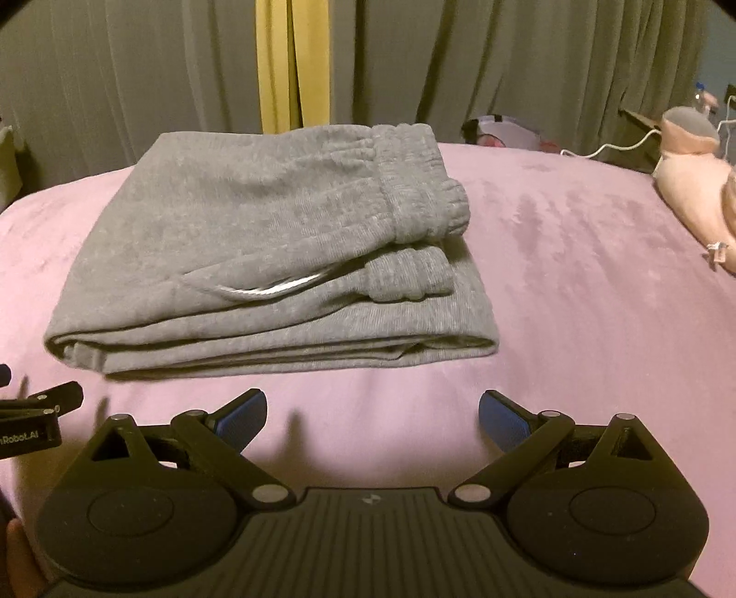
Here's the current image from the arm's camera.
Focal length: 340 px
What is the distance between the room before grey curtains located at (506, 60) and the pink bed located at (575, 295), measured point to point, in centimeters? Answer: 112.9
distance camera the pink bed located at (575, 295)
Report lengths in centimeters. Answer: 26.0
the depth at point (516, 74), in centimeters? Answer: 92.6
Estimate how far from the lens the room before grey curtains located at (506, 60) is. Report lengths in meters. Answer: 0.890
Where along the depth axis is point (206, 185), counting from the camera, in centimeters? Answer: 29.4
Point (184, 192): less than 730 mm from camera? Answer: yes
